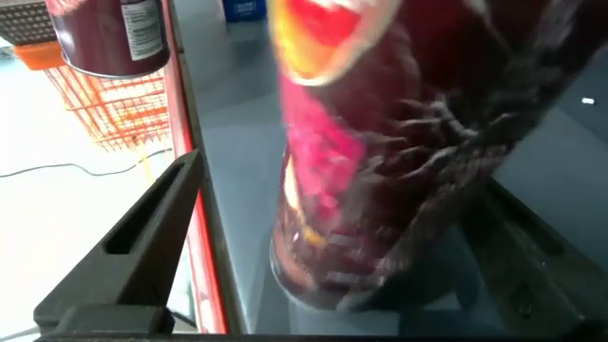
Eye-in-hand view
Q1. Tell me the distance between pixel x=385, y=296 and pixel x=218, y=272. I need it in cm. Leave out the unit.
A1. 9.2

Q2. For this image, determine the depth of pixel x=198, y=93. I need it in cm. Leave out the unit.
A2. 26.5

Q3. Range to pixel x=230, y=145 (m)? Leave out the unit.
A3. 0.230

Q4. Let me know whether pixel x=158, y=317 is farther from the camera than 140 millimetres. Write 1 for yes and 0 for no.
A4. 0

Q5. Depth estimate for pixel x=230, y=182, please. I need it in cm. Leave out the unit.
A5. 20.9

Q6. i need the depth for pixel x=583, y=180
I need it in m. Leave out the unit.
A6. 0.214

